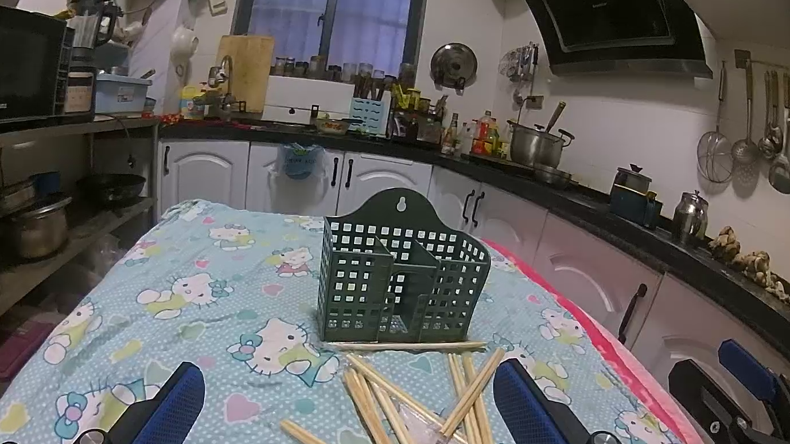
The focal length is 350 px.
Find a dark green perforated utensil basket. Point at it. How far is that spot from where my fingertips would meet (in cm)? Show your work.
Where the fingertips would meet: at (342, 364), depth ≈ 13.1 cm
Dark green perforated utensil basket: at (399, 275), depth ≈ 36.9 cm
Forward = object depth - fingertip depth = 36.9 - 13.1 = 23.8 cm
Right of the fingertips ≈ 6.0 cm
Down from the fingertips ≈ -3.1 cm
Straight-line distance = √(forward² + right² + down²) = √(23.8² + 6.0² + (-3.1)²) = 24.7 cm
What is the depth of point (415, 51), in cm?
181.6
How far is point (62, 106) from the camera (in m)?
0.65
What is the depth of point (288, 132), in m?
1.43
